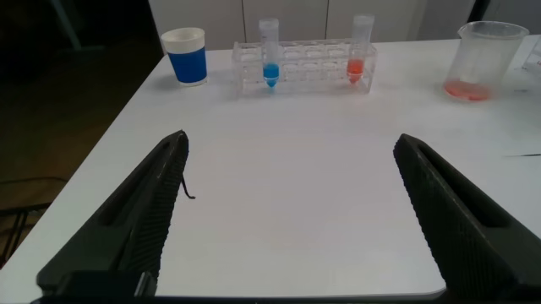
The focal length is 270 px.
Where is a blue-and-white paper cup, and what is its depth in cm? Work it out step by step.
Location: (183, 40)
Opposite edges: (182, 28), (185, 85)
Apparent span = √((185 − 182)² + (85 − 28)²) = 57 px
Real span ≈ 10.7 cm
Depth = focal length × real span ÷ apparent span = 270 × 10.7 ÷ 57 = 50.7 cm
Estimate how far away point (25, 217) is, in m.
1.02
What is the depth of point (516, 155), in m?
0.35
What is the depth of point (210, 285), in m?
0.24
